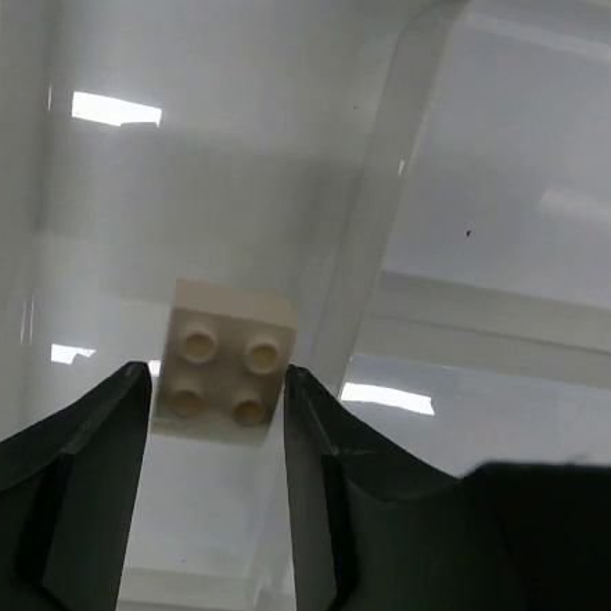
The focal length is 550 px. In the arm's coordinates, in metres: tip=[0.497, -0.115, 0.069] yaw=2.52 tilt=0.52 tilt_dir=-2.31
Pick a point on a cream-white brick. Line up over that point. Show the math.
Cream-white brick: pixel (225, 359)
Spot straight below the gripper: (209, 376)
Offset right in the image ≈ 0.003 m
Offset up in the image ≈ 0.011 m
Image right, in the arm's axes = (cos(yaw), sin(yaw)) = (cos(2.52), sin(2.52)) = (-0.813, 0.582)
Image up, in the arm's axes = (-sin(yaw), cos(yaw)) = (-0.582, -0.813)
Move = offset right × image right + offset up × image up = 0.003 × (-0.813, 0.582) + 0.011 × (-0.582, -0.813) = (-0.009, -0.007) m
Target = tip + move = (0.497, -0.115) + (-0.009, -0.007) = (0.488, -0.122) m
Distance to move = √((-0.009)² + (-0.007)²) = 0.011 m
Lined up before the move (within 0.02 m)? 0.011 < 0.02, so yes
